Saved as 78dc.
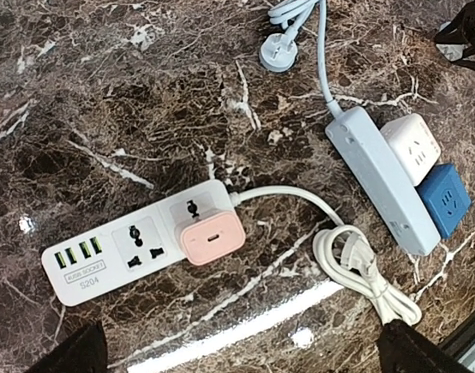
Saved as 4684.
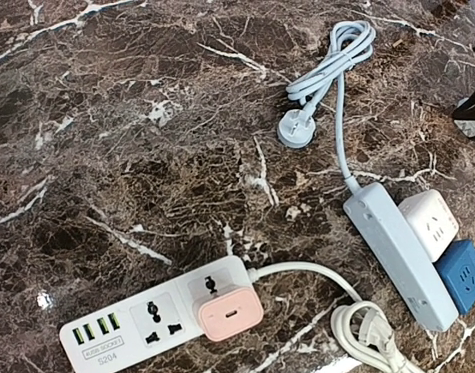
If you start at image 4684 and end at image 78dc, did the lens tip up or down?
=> down
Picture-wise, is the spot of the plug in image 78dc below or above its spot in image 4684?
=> above
